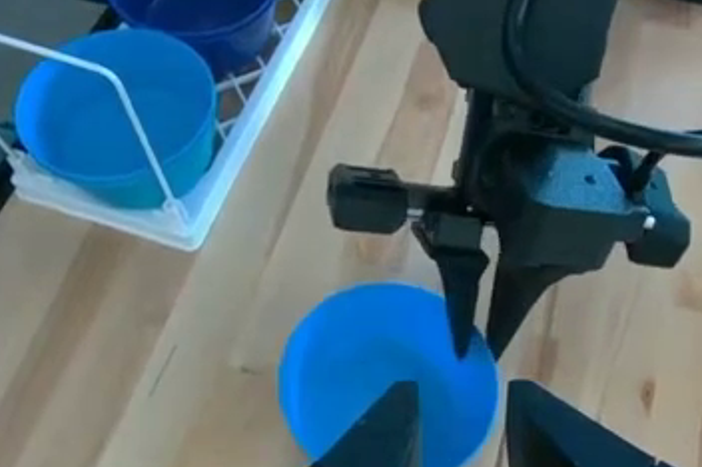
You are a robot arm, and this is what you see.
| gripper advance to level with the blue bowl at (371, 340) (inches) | 10.1 |
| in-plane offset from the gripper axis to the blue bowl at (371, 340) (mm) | 37 to the left and 98 down |
